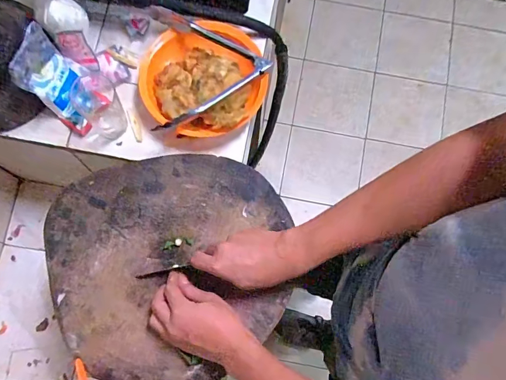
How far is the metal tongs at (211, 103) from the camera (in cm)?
59.4
